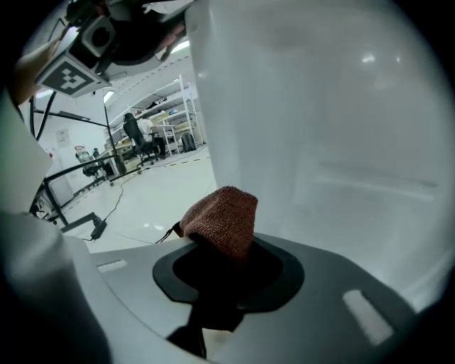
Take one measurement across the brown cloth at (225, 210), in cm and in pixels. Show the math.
True size ~ 4.8 cm
Opposite edges: (210, 242), (236, 188)
Apparent size = sqrt((236 - 210)**2 + (242 - 188)**2) = 60 px
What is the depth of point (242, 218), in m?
0.08
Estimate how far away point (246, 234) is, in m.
0.08
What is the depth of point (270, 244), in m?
0.07
